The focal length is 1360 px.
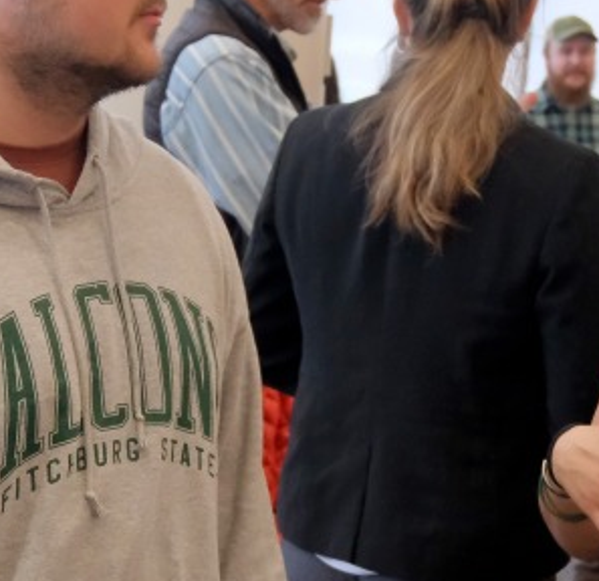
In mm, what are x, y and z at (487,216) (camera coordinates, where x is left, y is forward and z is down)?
(-245, 1781, -95)

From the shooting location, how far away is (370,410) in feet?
6.13

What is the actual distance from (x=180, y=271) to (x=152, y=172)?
12cm

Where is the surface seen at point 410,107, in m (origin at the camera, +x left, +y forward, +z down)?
(-0.15, 1.82, -0.24)

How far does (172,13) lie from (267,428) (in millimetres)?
1612

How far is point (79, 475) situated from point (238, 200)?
3.74ft

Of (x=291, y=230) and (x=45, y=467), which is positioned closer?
(x=45, y=467)

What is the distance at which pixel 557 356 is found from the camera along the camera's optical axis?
69.1 inches

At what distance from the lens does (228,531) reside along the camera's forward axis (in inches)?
59.1

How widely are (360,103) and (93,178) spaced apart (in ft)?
2.28

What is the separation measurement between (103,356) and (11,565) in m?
0.21

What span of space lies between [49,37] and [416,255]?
0.72 meters

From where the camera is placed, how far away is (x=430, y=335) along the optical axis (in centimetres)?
181

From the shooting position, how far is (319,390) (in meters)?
1.94

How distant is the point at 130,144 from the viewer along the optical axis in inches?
56.1

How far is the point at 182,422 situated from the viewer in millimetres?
1321

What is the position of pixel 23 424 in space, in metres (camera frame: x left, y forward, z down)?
(0.24, 1.18, 0.12)

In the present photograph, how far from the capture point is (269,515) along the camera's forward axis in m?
1.51

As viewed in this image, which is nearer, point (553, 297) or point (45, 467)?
point (45, 467)

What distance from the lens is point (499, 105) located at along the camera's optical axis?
1809mm
